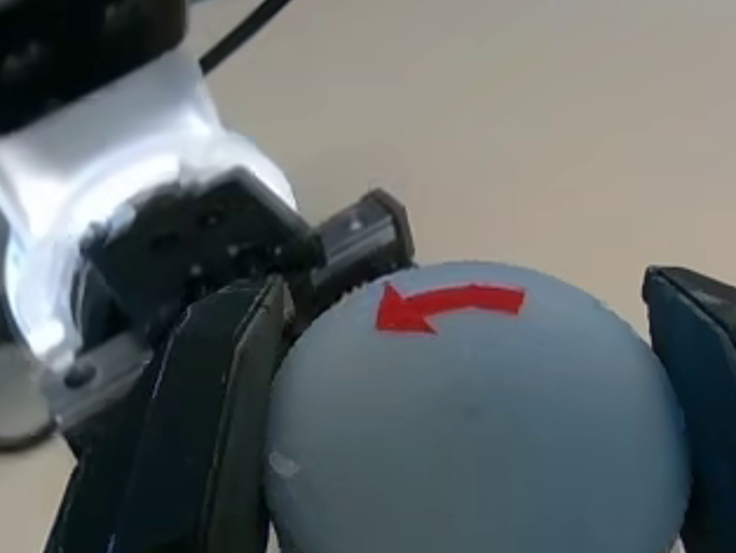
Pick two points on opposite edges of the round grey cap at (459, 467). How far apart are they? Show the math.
Actual size: about 4.7 cm
Edge pixels: (265, 470), (687, 465)
Apparent size = sqrt((687 - 265)^2 + (470 - 465)^2) = 422 px
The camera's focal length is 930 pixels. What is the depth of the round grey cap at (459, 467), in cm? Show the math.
Distance from the camera = focal length * actual size / apparent size = 930 * 4.7 / 422 = 10.4 cm
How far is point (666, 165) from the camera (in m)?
0.513
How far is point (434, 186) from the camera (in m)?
0.528
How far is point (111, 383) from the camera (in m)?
0.167
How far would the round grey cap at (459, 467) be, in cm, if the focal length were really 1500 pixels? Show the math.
Distance from the camera = focal length * actual size / apparent size = 1500 * 4.7 / 422 = 16.7 cm
